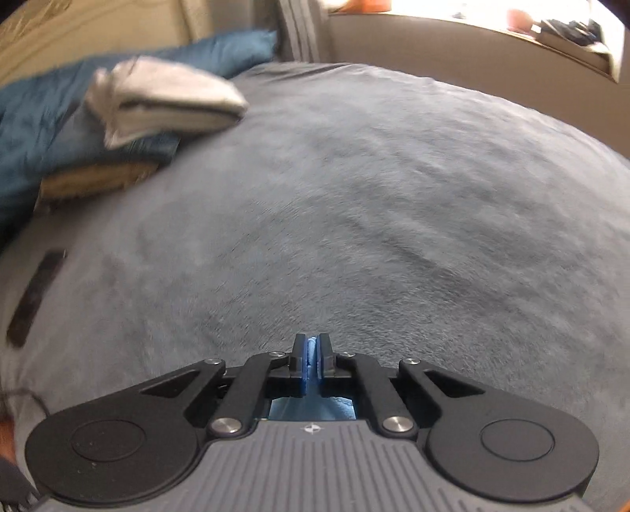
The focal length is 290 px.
Okay, how far behind the spot at (191, 310) does the spot at (425, 192) sit, in centimetres? A rough figure will do.
Answer:
Close to 5 cm.
Which lies at the greater depth: the spot at (357, 305) or the spot at (151, 280)?
Answer:
The spot at (151, 280) is further.
Do you think the spot at (388, 198) or the spot at (124, 213) is closer to the camera?
Answer:
The spot at (388, 198) is closer.
